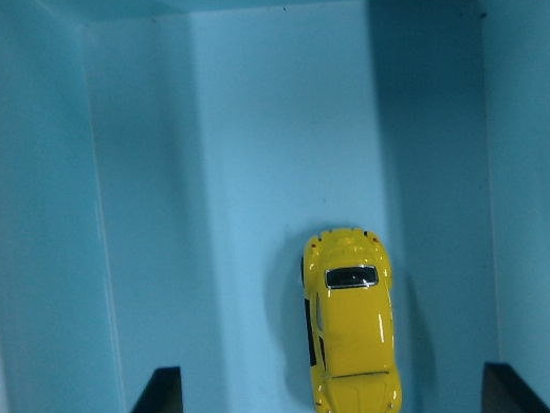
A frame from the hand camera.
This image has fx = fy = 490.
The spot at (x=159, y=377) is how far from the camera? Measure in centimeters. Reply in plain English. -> It's 13.9 cm away.
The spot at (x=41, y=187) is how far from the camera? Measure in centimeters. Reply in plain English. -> It's 22.0 cm away.
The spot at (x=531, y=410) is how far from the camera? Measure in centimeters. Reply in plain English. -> It's 11.5 cm away.
